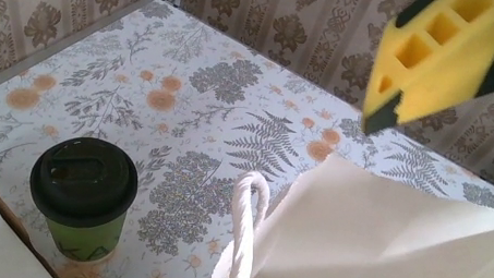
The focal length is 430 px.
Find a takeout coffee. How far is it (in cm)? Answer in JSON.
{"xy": [84, 197], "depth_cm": 33.8}
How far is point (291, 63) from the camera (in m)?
0.796
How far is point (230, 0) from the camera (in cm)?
78.9
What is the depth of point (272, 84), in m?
0.686
